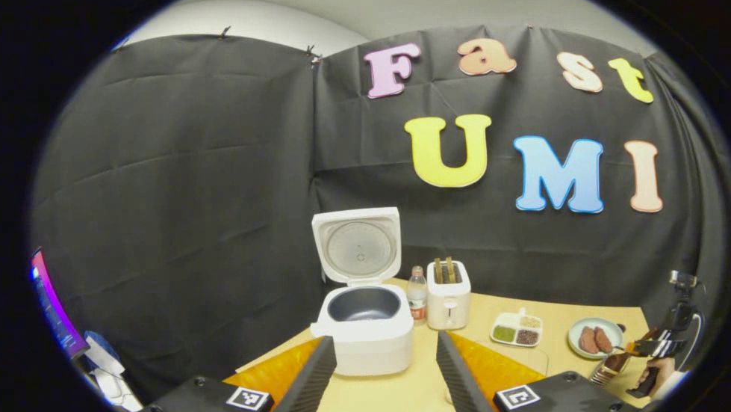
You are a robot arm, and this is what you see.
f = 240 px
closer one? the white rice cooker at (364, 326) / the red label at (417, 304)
The white rice cooker, it seems.

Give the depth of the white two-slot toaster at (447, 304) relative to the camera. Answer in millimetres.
It's 672 mm away.

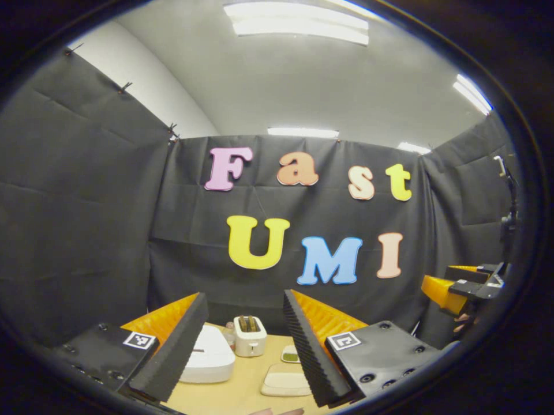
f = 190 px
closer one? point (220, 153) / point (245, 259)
Point (245, 259), it seems.

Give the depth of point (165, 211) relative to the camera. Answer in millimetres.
It's 1000 mm away.

